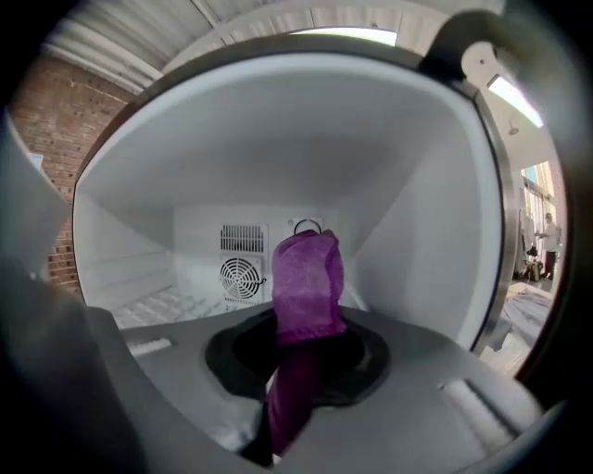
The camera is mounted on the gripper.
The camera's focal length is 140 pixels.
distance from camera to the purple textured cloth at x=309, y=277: 88 millimetres.
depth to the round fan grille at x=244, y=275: 232 millimetres.
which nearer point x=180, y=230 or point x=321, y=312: Point x=321, y=312.
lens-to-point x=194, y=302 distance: 254 millimetres.
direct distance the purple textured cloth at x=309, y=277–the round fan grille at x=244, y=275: 184 millimetres.
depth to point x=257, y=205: 222 millimetres.
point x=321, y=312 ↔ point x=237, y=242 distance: 202 millimetres.
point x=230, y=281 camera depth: 235 millimetres.
